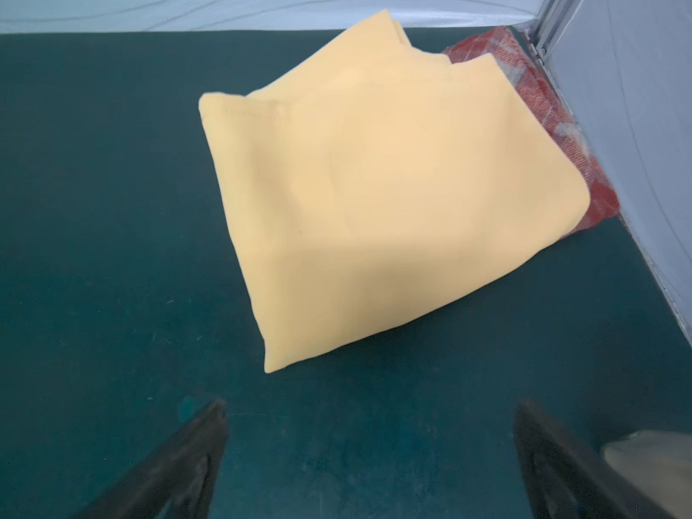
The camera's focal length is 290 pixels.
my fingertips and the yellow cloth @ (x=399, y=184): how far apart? 15.1 cm
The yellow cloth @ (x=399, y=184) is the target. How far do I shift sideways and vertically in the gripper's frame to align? right: 2.5 cm and up: 3.3 cm
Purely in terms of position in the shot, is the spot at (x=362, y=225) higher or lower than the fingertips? higher
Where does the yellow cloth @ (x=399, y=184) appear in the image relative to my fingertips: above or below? above
